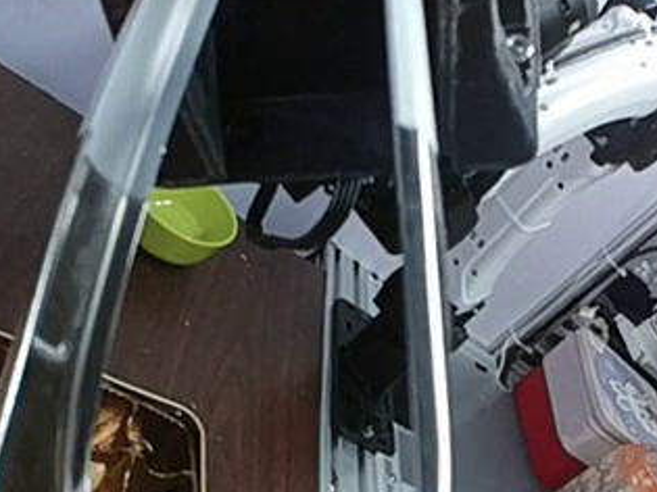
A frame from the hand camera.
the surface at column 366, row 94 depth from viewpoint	167 mm
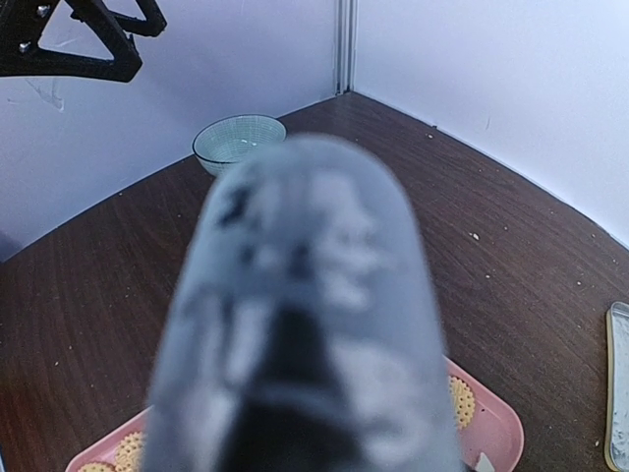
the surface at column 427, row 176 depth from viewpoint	417 mm
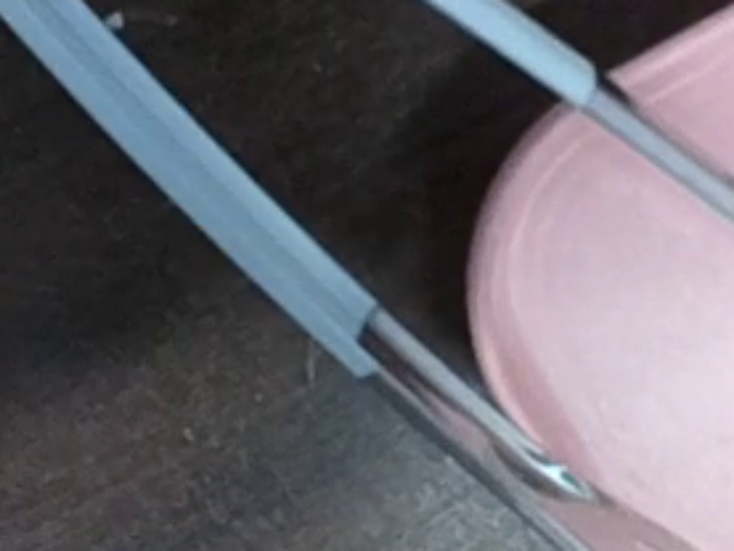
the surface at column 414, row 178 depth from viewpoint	133 mm
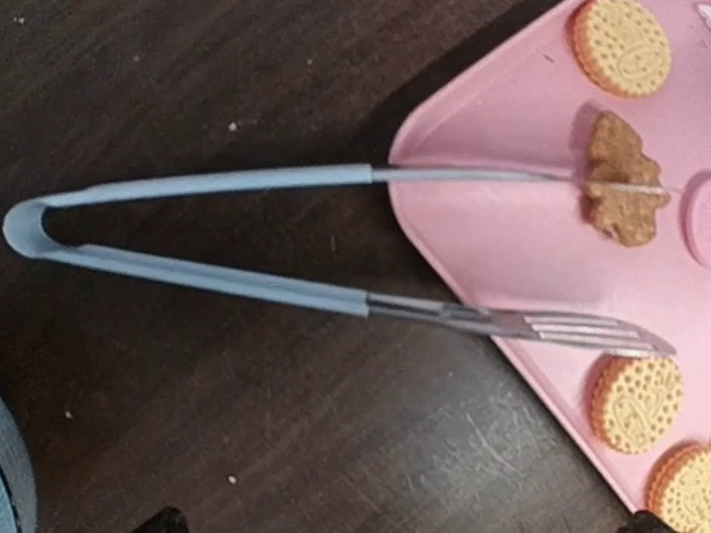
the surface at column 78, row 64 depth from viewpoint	173 mm
